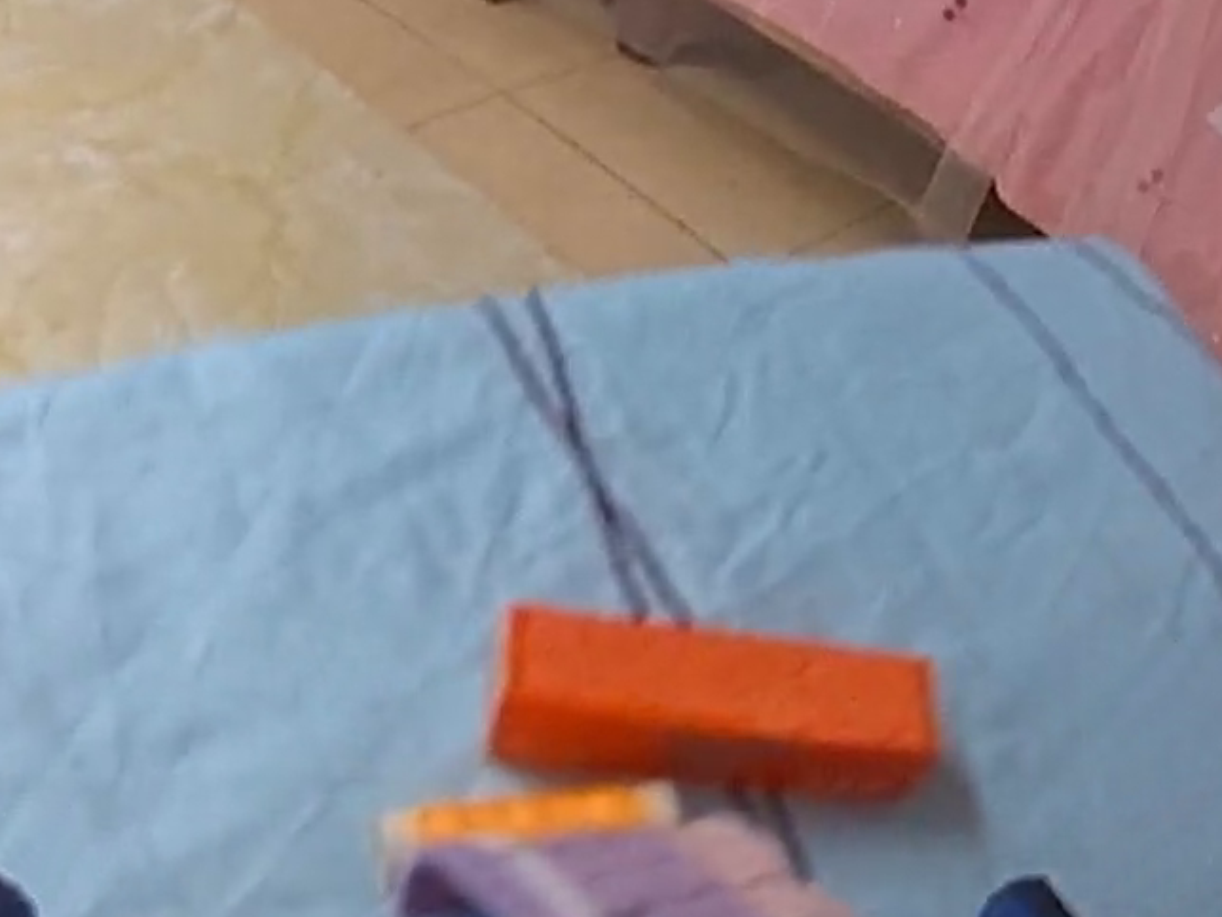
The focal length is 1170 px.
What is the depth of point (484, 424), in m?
0.286
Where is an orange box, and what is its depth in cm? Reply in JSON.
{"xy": [585, 690], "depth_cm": 22.1}
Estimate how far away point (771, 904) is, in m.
0.184
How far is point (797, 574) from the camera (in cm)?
27.3
